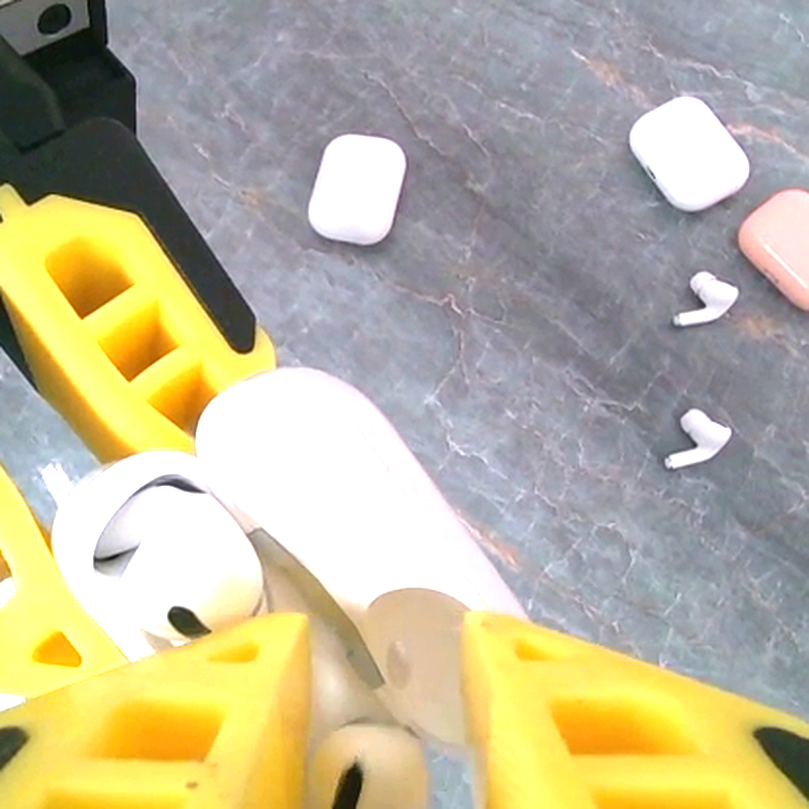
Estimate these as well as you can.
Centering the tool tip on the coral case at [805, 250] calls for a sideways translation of 20.4 cm to the right.
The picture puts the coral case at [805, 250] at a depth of 36.6 cm.
